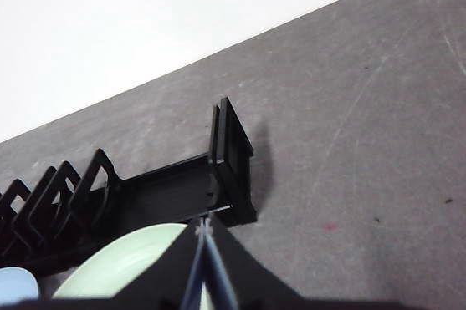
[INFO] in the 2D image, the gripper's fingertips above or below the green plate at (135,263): above
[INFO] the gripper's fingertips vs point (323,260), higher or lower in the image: higher
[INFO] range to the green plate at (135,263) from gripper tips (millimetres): 234
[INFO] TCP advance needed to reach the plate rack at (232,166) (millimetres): 203
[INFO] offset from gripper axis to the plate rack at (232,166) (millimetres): right: 26 / down: 65
